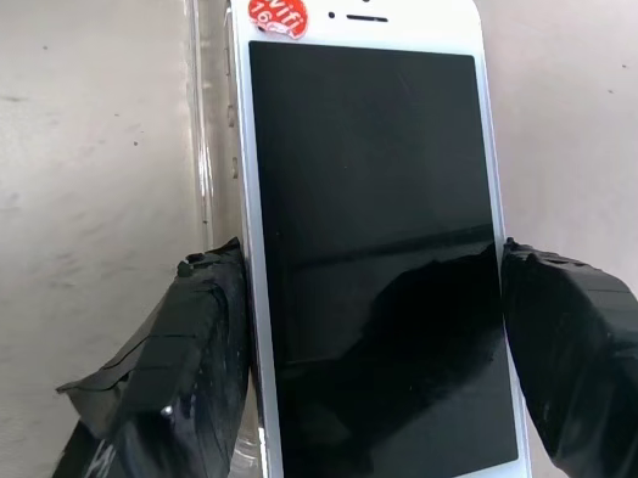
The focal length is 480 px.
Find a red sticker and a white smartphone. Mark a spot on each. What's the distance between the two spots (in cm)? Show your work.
Red sticker: at (276, 9), depth ~ 9.2 cm
White smartphone: at (392, 412), depth ~ 9.0 cm
Difference across the image ~ 8.0 cm
Depth difference = 9.2 - 9.0 = 0.2 cm
Straight-line distance = sqrt(difference across the image**2 + depth difference**2) = sqrt(8.0**2 + 0.2**2) = 8.0 cm
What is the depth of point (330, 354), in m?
0.087
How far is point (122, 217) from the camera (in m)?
0.099
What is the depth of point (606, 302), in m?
0.068
